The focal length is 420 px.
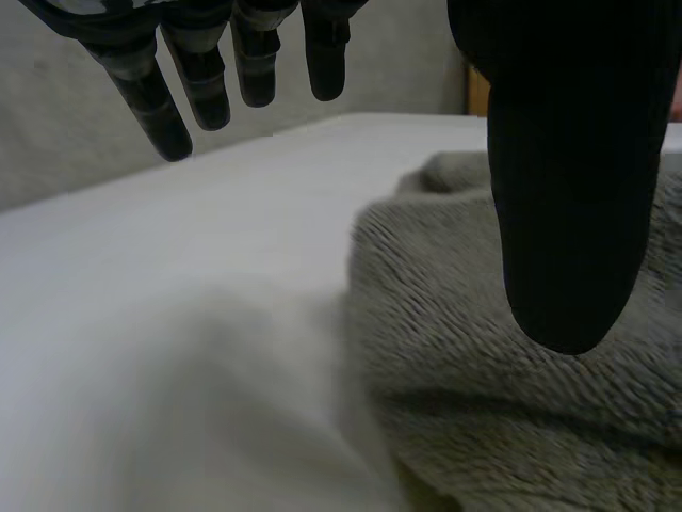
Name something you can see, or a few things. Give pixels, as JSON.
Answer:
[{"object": "cloth", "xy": [512, 352]}]

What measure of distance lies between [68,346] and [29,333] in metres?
0.041

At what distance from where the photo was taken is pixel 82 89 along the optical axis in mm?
533

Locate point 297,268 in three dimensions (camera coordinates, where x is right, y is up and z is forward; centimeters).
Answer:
(-3.2, -0.6, 30.0)

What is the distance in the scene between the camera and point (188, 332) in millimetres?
244

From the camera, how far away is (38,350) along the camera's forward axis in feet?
0.807

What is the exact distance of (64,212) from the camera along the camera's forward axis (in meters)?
0.479

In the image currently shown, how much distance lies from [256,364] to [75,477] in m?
0.085

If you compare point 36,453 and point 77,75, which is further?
point 77,75

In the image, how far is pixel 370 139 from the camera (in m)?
0.660

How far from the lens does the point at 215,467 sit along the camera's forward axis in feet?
0.528

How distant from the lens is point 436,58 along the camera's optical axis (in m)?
1.131

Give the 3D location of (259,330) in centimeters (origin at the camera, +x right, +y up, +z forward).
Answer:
(-4.7, -4.0, 23.8)

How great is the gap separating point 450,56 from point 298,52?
58.9 centimetres

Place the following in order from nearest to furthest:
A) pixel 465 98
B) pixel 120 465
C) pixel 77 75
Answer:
1. pixel 120 465
2. pixel 77 75
3. pixel 465 98

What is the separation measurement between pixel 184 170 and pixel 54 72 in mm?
185

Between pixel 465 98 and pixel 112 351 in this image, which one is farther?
pixel 465 98

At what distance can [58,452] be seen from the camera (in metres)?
0.174
